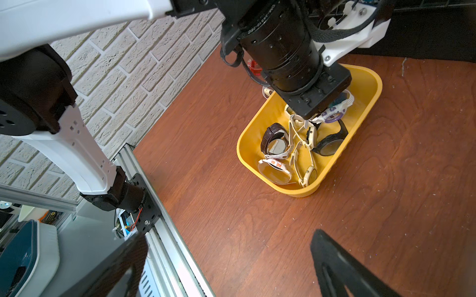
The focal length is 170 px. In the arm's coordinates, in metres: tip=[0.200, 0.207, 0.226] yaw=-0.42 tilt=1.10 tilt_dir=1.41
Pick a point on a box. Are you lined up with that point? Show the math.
Box: at (296, 191)
Spot straight below the gripper: (294, 256)
Gap right in the picture ≈ 0.026 m
Gap up in the picture ≈ 0.072 m
Picture right, in the arm's axes = (cos(yaw), sin(yaw)) = (cos(-0.42), sin(-0.42)) = (0.913, -0.408)
Picture up, in the arm's axes = (-sin(yaw), cos(yaw)) = (0.408, 0.913)
Move = gap right · picture right + gap up · picture up = 0.026 · (0.913, -0.408) + 0.072 · (0.408, 0.913) = (0.053, 0.055) m
Goal = tip + move = (0.200, 0.207) + (0.053, 0.055) = (0.253, 0.262) m
Distance to move = √(0.053² + 0.055²) = 0.076 m
Lined up (within 0.02 m)? 0.076 ≥ 0.02, so no
